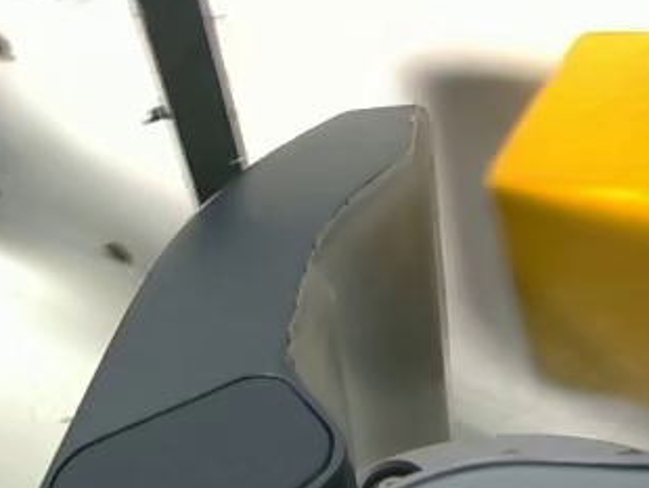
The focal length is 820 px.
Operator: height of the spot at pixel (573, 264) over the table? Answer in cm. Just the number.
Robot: 4.2
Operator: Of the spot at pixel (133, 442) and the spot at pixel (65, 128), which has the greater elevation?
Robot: spot at pixel (133, 442)
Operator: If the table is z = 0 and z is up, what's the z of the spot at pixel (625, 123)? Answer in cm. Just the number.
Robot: 2.6
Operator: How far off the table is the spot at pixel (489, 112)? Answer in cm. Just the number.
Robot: 0.0
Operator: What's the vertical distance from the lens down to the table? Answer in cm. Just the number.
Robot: 11.4
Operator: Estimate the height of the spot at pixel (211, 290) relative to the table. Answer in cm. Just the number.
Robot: 7.3
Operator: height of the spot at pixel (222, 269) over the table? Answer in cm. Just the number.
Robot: 7.0
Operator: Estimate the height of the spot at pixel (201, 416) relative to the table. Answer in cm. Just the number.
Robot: 8.7
